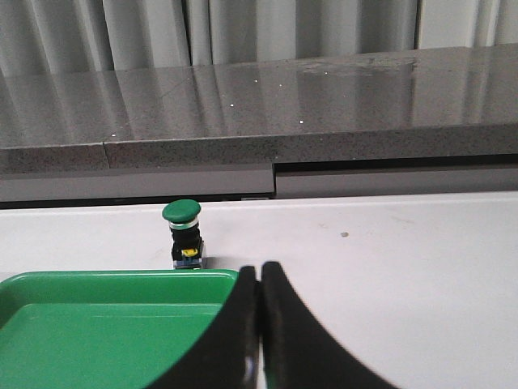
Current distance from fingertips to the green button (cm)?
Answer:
28.6
